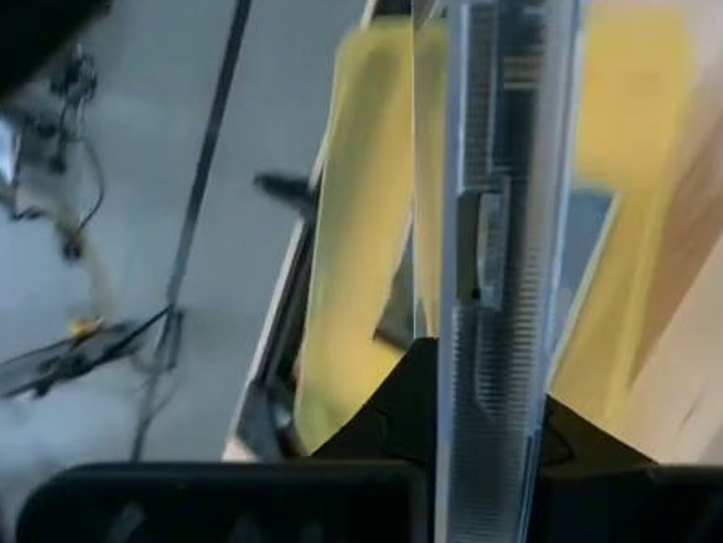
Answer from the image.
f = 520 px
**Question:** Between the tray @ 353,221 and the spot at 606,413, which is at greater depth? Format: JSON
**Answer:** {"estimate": "tray @ 353,221"}

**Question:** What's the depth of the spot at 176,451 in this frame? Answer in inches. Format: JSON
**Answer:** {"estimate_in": 89.4}

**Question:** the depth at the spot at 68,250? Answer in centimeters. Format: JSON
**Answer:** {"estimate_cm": 284.2}

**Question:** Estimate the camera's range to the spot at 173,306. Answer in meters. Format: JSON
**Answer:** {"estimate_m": 2.224}

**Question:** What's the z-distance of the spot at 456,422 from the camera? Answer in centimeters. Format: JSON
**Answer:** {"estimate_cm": 6.3}

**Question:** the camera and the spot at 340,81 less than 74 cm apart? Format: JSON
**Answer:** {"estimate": true}

